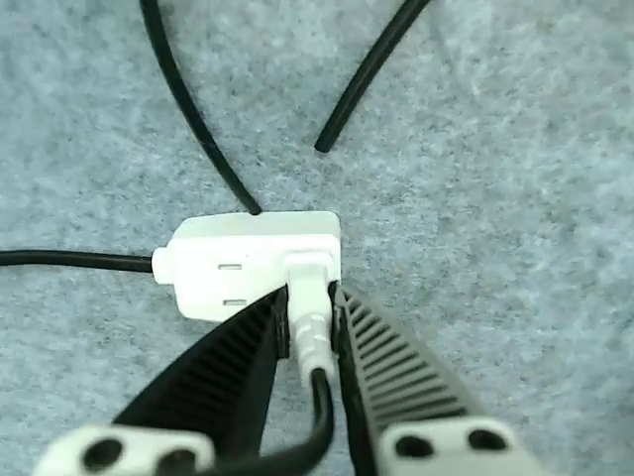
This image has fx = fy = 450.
<question>How far is the white plug located at (310,333) from me, looking through this camera?</question>
<answer>roughly 11.2 centimeters</answer>
<question>How far is the white outlet block located at (238,257) from me, looking through this camera?</question>
<answer>roughly 14.5 centimeters</answer>
<question>How far is the spot at pixel (147,339) from me, looking through this camera?</question>
<answer>roughly 18.3 centimeters</answer>
<question>How far is the spot at pixel (83,448) from me, looking through this camera?</question>
<answer>roughly 7.1 centimeters</answer>
<question>How far is the spot at pixel (101,378) from me, looking through this camera?</question>
<answer>roughly 20.1 centimeters</answer>
